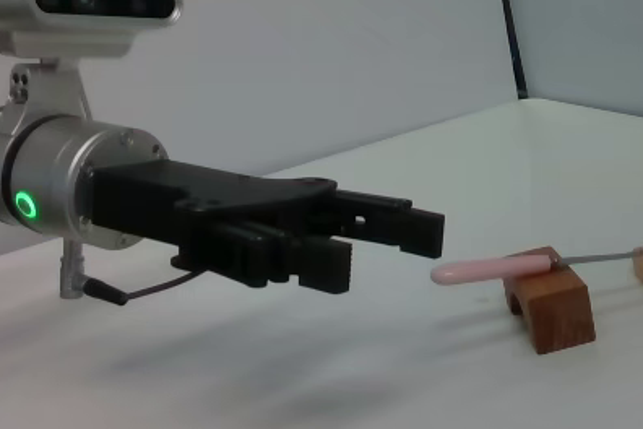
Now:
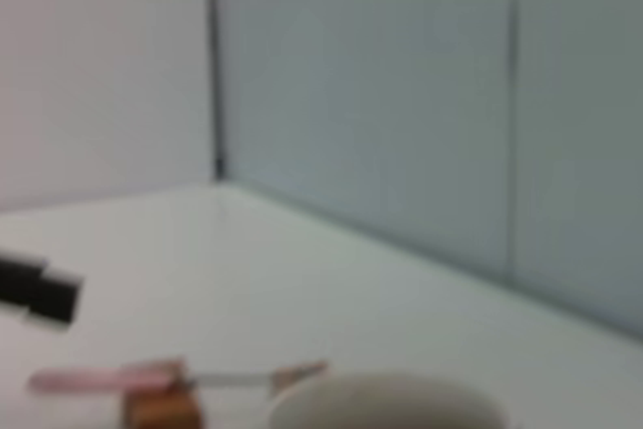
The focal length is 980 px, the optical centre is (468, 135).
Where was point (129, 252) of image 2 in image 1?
[463, 170]
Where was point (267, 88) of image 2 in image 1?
[555, 2]
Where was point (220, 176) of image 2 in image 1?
[522, 94]
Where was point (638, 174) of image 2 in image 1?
out of view
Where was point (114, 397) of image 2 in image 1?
[494, 288]
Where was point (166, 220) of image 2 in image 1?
[486, 139]
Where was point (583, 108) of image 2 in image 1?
out of view
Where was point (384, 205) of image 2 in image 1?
out of view
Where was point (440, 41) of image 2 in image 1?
out of view
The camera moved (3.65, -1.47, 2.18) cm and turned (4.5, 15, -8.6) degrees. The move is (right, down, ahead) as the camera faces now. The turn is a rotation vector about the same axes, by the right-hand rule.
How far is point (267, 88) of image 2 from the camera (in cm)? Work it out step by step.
Same point in image 1: (555, 2)
Lens distortion: small
Without the rotation = (555, 2) rotated by (-4.5, -15, 8.6) degrees = (311, 74)
Shift in x = 311 - 267 = 44 px
Pixels from centre = 311 - 468 = -157 px
Depth = (focal length * move right - pixels from centre * move ahead) / shift = (980 * 3.65 - (-157) * 2.18) / 44 = (3577 - (-342.26)) / 44 = 3919.26 / 44 = 89.1 cm
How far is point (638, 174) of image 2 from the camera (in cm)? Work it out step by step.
Same point in image 1: out of view, so can't triangulate
Depth by eye ~ 59.1 cm
